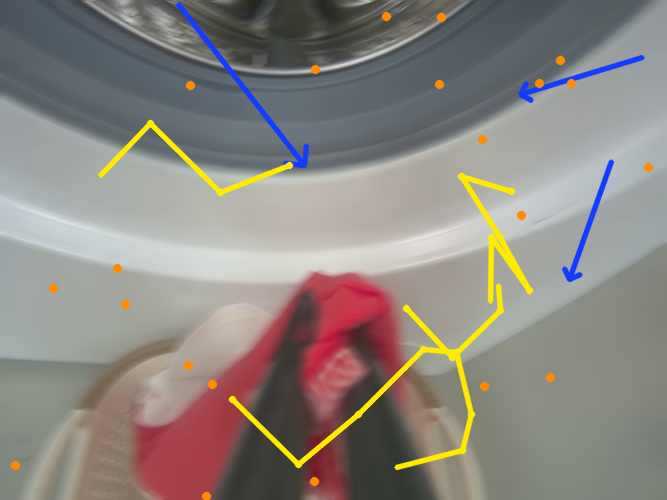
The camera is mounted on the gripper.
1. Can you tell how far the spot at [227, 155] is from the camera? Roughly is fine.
19 cm.
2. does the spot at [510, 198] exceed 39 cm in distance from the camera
No.
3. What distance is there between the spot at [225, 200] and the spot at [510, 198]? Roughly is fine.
17 cm.
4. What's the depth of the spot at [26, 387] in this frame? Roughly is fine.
32 cm.
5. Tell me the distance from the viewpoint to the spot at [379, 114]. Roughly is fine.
19 cm.
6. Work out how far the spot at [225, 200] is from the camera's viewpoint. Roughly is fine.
21 cm.
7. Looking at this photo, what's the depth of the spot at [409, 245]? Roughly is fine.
23 cm.
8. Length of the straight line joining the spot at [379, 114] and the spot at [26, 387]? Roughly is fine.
42 cm.
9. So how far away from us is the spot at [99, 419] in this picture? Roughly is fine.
23 cm.
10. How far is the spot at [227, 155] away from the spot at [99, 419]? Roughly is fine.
21 cm.
